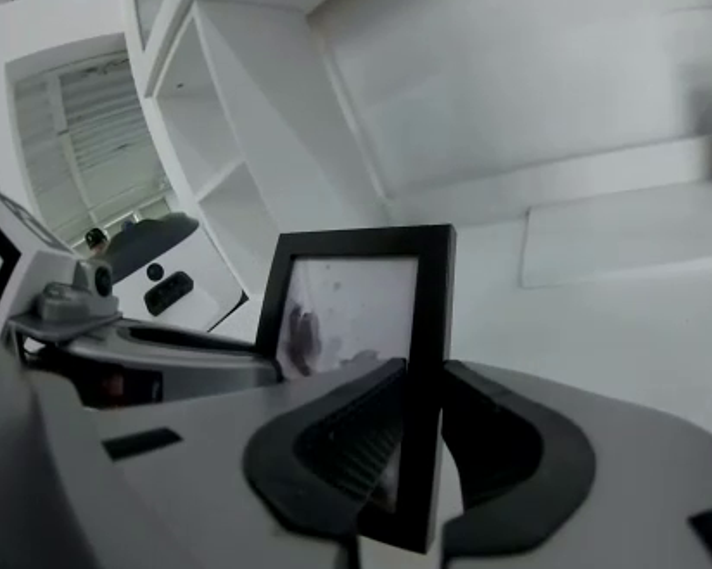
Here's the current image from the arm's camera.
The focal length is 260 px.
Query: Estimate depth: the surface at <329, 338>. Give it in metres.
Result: Approximately 0.144 m.
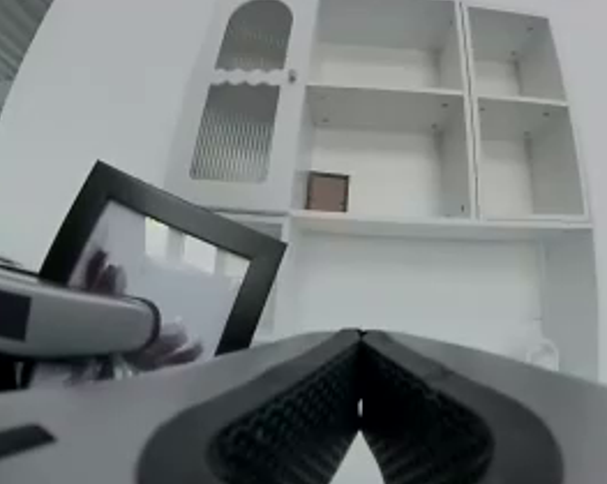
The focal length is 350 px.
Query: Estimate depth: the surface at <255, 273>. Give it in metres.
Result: Approximately 0.181 m.
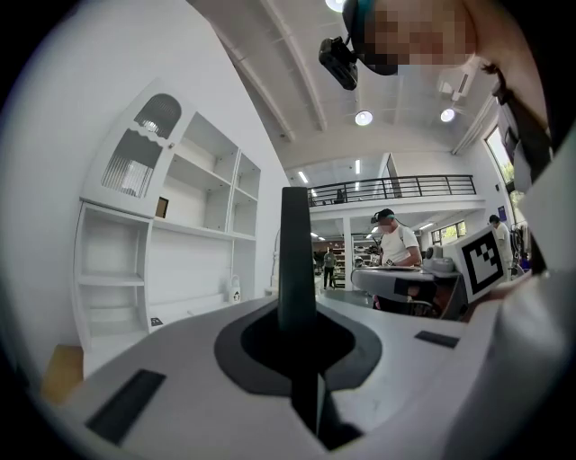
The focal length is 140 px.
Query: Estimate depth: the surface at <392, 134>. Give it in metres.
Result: Approximately 3.826 m.
